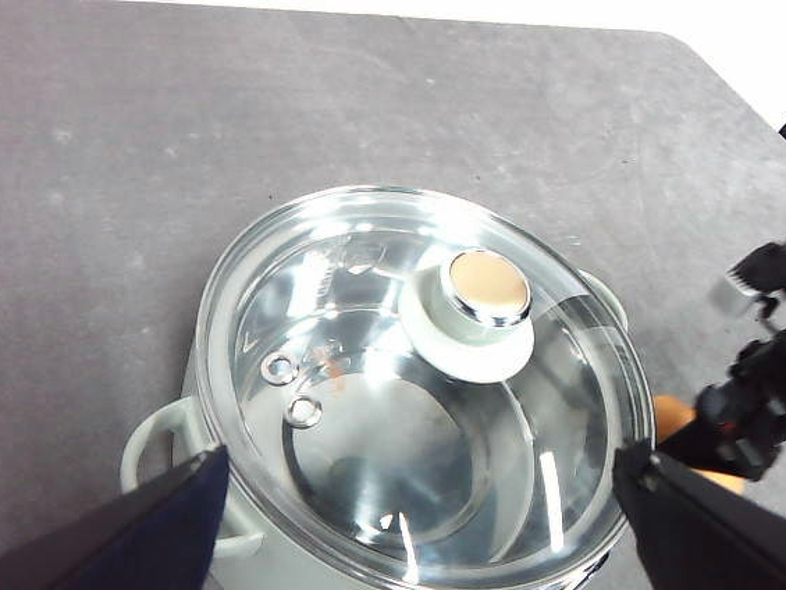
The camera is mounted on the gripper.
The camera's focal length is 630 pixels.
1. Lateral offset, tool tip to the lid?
Left: 0.007 metres
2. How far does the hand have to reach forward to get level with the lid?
About 0.264 metres
